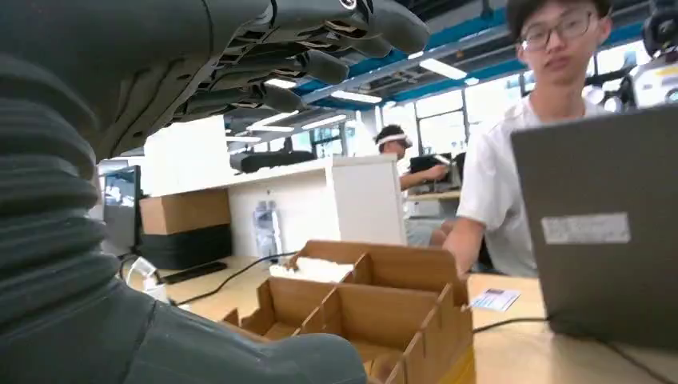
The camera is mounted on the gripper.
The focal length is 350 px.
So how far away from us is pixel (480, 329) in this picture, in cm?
41.0 centimeters
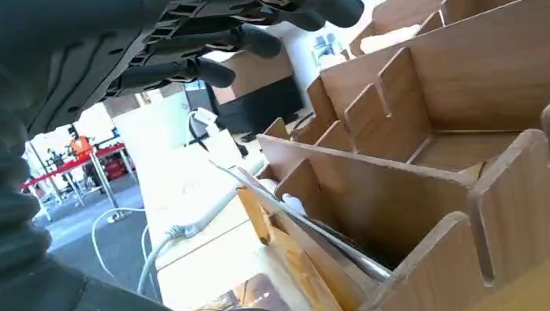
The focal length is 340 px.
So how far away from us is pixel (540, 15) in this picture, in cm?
13.7 centimeters
